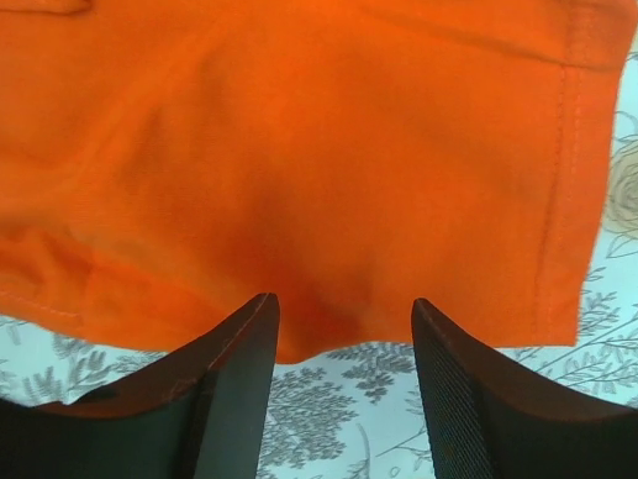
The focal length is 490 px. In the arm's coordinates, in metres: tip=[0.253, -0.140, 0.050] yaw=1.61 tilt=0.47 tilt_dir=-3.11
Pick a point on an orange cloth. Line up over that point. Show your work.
Orange cloth: at (348, 131)
Where the gripper would land: (342, 258)
Gap right in the picture: about 0.002 m
Gap up in the picture: about 0.048 m
Picture right, in the arm's axes = (cos(yaw), sin(yaw)) = (cos(1.61), sin(1.61)) = (-0.039, 0.999)
Picture up, in the arm's axes = (-sin(yaw), cos(yaw)) = (-0.999, -0.039)
Move = gap right * picture right + gap up * picture up = 0.002 * (-0.039, 0.999) + 0.048 * (-0.999, -0.039) = (-0.048, 0.000) m
New position = tip + move = (0.253, -0.140) + (-0.048, 0.000) = (0.205, -0.140) m
Length of the move = sqrt((-0.048)^2 + 0.000^2) = 0.048 m
Lined up before the move (within 0.02 m)? 0.048 >= 0.02, so no
